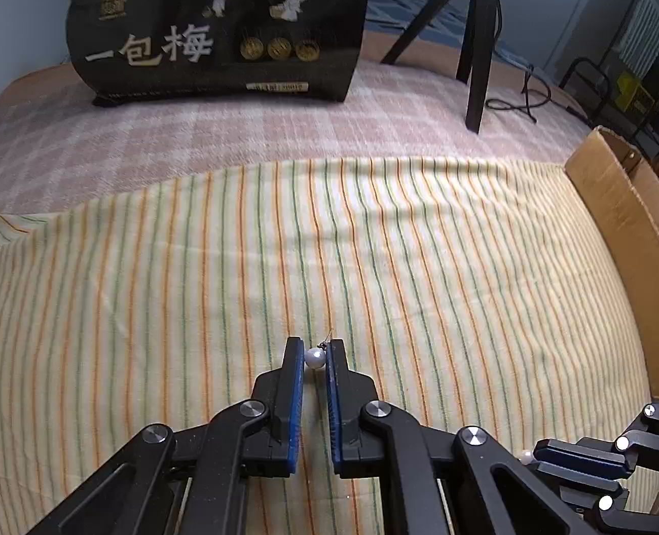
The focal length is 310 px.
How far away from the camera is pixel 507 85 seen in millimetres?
338

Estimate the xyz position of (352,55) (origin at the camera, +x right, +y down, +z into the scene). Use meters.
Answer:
(0.019, -0.154, 0.190)

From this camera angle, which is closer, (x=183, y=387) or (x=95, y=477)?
(x=95, y=477)

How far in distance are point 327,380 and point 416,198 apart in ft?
0.413

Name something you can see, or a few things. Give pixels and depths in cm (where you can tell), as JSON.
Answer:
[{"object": "pearl stud earring", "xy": [314, 358], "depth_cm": 12.2}, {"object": "striped cloth", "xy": [159, 278], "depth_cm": 13.1}, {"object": "black snack bag", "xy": [220, 25], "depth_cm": 16.0}, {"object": "cardboard box", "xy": [641, 253]}]

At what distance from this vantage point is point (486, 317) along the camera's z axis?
0.151m

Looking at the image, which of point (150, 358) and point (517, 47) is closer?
point (150, 358)

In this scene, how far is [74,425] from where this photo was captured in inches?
3.52

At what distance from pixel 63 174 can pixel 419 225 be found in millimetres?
239

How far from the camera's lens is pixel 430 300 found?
0.151 meters

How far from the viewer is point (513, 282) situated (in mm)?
167

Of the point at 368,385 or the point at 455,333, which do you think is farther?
the point at 455,333

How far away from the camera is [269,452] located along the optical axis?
0.220ft

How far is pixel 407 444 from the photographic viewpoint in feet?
0.217

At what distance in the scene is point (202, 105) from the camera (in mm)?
198

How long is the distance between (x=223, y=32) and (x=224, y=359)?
0.688 ft

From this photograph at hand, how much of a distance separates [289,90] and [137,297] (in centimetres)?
18.2

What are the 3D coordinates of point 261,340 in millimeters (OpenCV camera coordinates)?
(-29, 31, 128)
